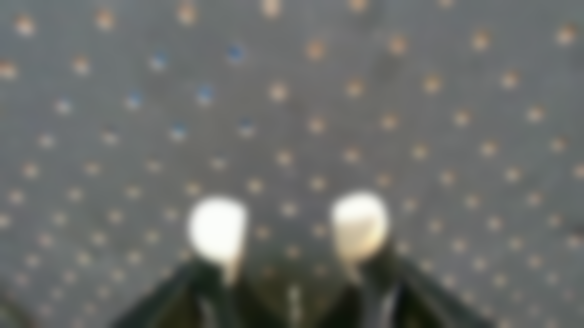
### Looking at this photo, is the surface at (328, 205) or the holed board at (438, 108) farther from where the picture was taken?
The surface at (328, 205)

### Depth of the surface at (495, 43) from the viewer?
9.7 cm

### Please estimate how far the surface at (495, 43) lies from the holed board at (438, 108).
2.5 cm

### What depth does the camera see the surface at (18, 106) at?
10.7 cm

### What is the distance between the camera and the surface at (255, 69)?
10.1 cm

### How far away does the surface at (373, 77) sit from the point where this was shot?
10.3 cm

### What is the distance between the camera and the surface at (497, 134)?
11.3 cm

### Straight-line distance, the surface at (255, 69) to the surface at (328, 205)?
6.3 cm

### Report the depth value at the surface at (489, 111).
10.8 cm

